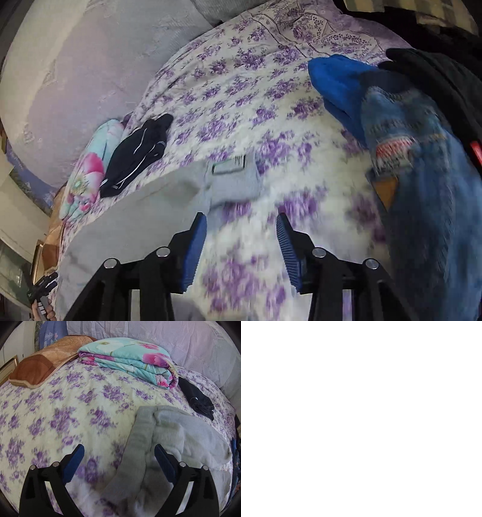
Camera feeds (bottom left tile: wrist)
> Would the black garment @ (197, 399) be more than 20 inches from the camera in this shot? Reply YES or NO.
NO
> From the camera, how far is the folded turquoise floral quilt @ (132, 361)? Reply in plain English.
In this image, the depth of the folded turquoise floral quilt @ (132, 361) is roughly 11.8 inches.
> closest to cam between point (101, 366) and the floral bedspread @ (75, 405)? Reply in plain English.
The nearer to the camera, of point (101, 366) and the floral bedspread @ (75, 405), is the floral bedspread @ (75, 405).
> Out of point (141, 375) and point (168, 464), which is closer in? Reply in plain English.
From the camera's viewpoint, the closer of point (141, 375) and point (168, 464) is point (168, 464).
> Which is farther from the spot the photo was taken from, point (78, 347) or point (71, 389)? Reply in plain English.
Between point (78, 347) and point (71, 389), the object deeper in the scene is point (78, 347).
> Depth reading at point (79, 360)? Reply in plain English.
Point (79, 360) appears at a camera distance of 13.4 inches.
> What's the as-the-crow-flies distance from the floral bedspread @ (75, 405) to point (168, 464)? Reply in plain English.
A string stretched from the floral bedspread @ (75, 405) to point (168, 464) would measure 8.3 inches.
